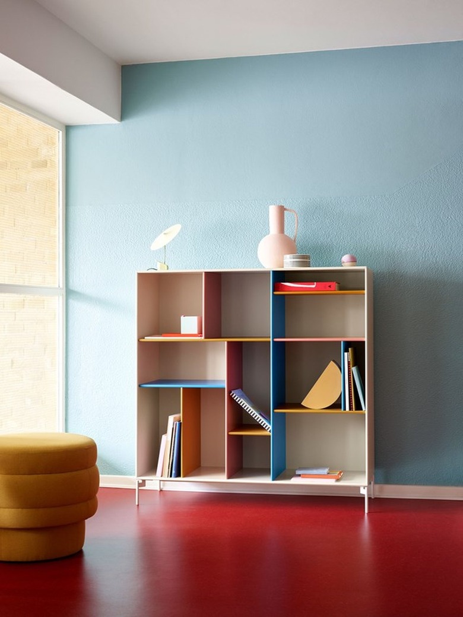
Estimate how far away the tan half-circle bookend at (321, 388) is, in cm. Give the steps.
Edge pixels: (338, 365), (307, 408)
Physical size ~ 33.6 cm
Apparent size = sqrt((338 - 307)**2 + (408 - 365)**2) = 53 px
Focal length ~ 800 px
Distance = focal length * physical size / apparent size = 800 * 33.6 / 53 = 507.2 cm
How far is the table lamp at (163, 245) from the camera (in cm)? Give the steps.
Edge pixels: (175, 224), (160, 271)
Physical size ~ 33.8 cm
Apparent size = sqrt((175 - 160)**2 + (271 - 224)**2) = 49 px
Distance = focal length * physical size / apparent size = 800 * 33.8 / 49 = 551.8 cm
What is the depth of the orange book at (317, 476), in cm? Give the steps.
Edge pixels: (297, 475), (341, 478)
Physical size ~ 27.9 cm
Apparent size = sqrt((341 - 297)**2 + (478 - 475)**2) = 44 px
Distance = focal length * physical size / apparent size = 800 * 27.9 / 44 = 507.3 cm
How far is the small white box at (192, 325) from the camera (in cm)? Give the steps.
Edge pixels: (180, 325), (201, 325)
Physical size ~ 14.4 cm
Apparent size = 201 - 180 = 21 px
Distance = focal length * physical size / apparent size = 800 * 14.4 / 21 = 548.6 cm
